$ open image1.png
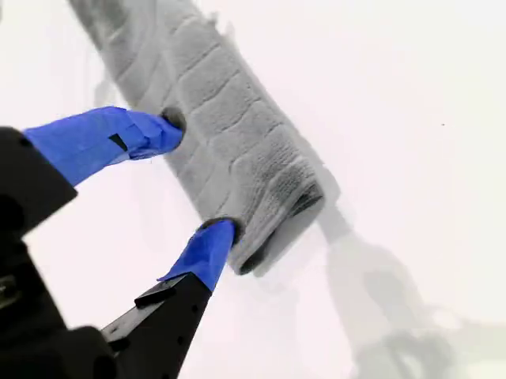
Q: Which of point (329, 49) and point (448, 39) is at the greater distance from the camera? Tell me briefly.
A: Point (329, 49) sits farther back.
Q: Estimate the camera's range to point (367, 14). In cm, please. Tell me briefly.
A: I'd estimate 18.0 centimeters.
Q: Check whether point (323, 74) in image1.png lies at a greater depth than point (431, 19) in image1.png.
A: Yes.
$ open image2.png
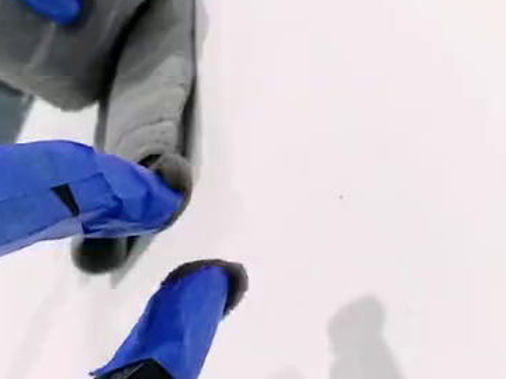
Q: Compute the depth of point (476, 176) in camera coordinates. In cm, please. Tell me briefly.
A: 13.2 centimeters from the camera.
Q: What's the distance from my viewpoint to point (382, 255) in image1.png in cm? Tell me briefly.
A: I'd say 18.5 centimeters.
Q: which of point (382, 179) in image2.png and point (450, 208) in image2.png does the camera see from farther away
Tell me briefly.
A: Point (382, 179) in image2.png lies farther out.
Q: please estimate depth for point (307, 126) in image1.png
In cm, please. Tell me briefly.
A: It's roughly 20.9 centimeters from the lens.
